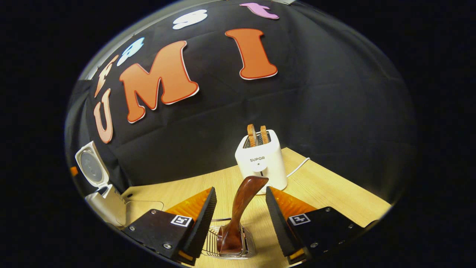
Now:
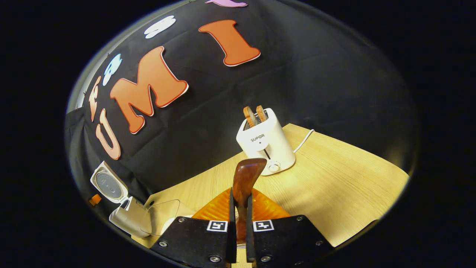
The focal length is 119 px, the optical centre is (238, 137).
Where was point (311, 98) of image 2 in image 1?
[314, 125]
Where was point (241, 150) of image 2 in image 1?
[233, 165]
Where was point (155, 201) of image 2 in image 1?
[134, 194]
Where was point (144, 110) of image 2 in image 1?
[147, 102]
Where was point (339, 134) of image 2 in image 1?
[332, 164]
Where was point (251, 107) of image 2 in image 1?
[254, 125]
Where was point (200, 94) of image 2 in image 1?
[208, 100]
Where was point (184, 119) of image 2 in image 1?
[185, 121]
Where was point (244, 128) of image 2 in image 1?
[244, 146]
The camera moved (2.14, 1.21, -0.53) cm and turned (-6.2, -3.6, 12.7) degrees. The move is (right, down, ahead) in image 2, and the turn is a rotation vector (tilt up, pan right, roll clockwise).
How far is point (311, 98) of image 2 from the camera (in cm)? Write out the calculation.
In image 1: (314, 125)
Lens distortion: too large to triangulate
Estimated depth ≈ 43.6 cm
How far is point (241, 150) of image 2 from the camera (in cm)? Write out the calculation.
In image 1: (233, 165)
Lens distortion: small
Without the rotation = (233, 165) rotated by (6.2, 3.6, -12.7) degrees = (245, 151)
Disparity in x = 245 − 241 = 4 px, too small to triangulate
Estimated depth ≈ 56.3 cm
